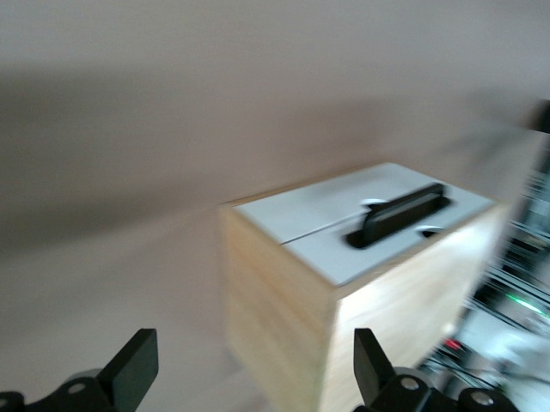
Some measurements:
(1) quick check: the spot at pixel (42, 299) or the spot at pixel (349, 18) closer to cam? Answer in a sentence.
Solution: Comparing the spot at pixel (42, 299) and the spot at pixel (349, 18), the smaller distance from the camera belongs to the spot at pixel (42, 299).
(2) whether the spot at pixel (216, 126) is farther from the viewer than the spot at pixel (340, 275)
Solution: yep
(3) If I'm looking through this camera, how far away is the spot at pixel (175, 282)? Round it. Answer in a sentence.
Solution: The camera sees the spot at pixel (175, 282) at a depth of 43 cm.
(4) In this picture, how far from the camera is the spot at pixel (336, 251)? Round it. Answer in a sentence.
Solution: In this image, the depth of the spot at pixel (336, 251) is roughly 35 cm.
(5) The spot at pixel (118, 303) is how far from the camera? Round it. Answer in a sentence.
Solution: Relative to the camera, the spot at pixel (118, 303) sits at a depth of 39 cm.
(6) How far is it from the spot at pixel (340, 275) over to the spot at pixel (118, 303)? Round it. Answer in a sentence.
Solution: From the spot at pixel (340, 275) to the spot at pixel (118, 303) it is 26 cm.
